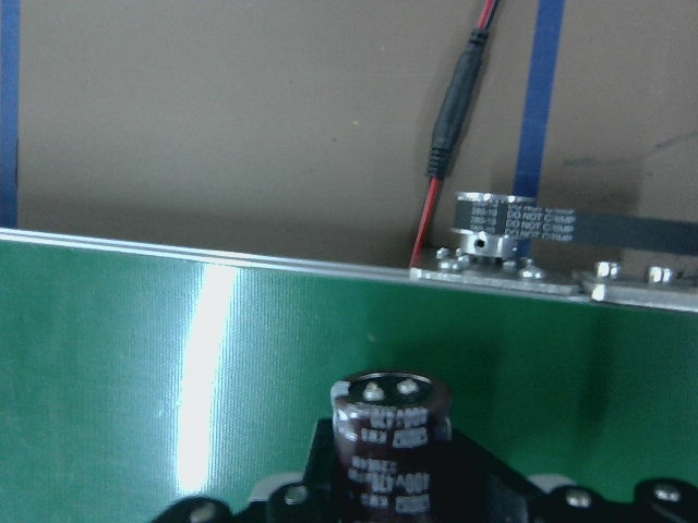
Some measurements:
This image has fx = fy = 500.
(1) From where this photo was taken, how far away is the surface at (660, 375) in centimetres?
Solution: 14.6
(2) Would you say the capacitor at (392, 436) sits under 19 cm away from the camera? (Y/N)
Solution: Y
(3) What's the camera depth reading for the surface at (133, 202) in centimetres?
Solution: 23.6
(4) Which one's further back, the surface at (422, 449) or the surface at (143, 427)?
Solution: surface at (143, 427)
(5) Relative to the camera, is the surface at (203, 19) farther off than the surface at (82, 402)? (Y/N)
Solution: Y
(6) How far is the surface at (129, 231) away from the capacitor at (392, 436) in centimetres?
Solution: 17.5
(7) how far between the surface at (133, 202) and the surface at (660, 375)
Use centimetres.
Solution: 22.1
(8) Need depth of the surface at (129, 231) from the camera. Use centimetres.
Solution: 23.7
